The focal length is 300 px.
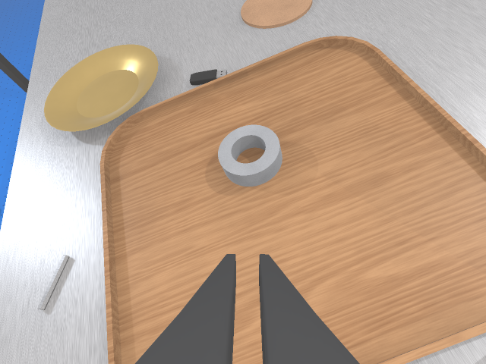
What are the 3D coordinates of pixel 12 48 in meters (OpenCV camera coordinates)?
(-1.689, -0.982, 2.192)

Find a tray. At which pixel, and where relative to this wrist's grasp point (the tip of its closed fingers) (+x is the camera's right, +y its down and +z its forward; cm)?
(324, 217), offset (6.4, -0.5, 12.0)

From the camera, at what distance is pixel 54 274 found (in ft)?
0.880

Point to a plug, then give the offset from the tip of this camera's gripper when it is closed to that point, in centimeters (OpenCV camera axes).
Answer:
(206,77), offset (-4.6, -16.1, 24.2)

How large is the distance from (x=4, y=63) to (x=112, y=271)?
188.6cm

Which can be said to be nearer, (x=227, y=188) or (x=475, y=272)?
(x=475, y=272)

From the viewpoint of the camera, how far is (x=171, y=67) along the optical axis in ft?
1.326

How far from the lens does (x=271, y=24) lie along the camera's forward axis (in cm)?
39.5

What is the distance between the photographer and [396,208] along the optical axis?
230 mm

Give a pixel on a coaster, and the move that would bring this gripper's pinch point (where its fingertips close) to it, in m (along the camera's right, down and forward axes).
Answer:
(273, 12), offset (0.040, -0.266, 0.289)

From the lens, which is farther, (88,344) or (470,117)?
(470,117)

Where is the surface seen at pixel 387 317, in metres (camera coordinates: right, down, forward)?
(0.094, 0.088, 0.195)

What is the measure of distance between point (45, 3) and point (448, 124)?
2.553 feet

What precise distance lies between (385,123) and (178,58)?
28.3cm

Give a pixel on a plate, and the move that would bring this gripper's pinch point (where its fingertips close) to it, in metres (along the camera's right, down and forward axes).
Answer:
(101, 87), offset (-0.196, -0.164, 0.290)

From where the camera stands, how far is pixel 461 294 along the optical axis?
192 mm

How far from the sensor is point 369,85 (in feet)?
0.989

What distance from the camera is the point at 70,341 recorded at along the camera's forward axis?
0.238 meters

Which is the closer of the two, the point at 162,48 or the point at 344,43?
the point at 344,43

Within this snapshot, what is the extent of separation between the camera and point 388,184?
24.2 centimetres

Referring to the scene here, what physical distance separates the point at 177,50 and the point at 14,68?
1.739 meters
